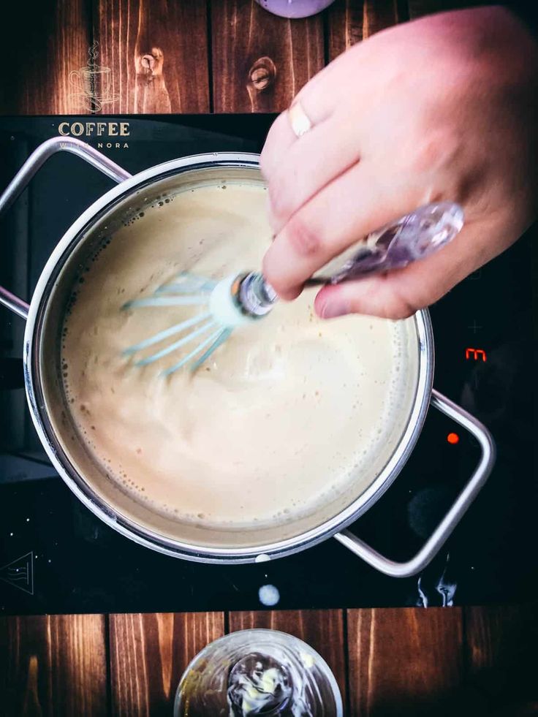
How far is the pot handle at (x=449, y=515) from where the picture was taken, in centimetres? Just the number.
45
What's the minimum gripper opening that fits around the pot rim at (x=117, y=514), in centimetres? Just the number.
20
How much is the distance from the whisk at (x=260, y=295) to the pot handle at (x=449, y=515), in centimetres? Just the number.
16
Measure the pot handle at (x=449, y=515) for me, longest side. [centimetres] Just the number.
9
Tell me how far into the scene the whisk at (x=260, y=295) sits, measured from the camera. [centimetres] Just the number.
42
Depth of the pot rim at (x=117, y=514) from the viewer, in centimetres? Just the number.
42
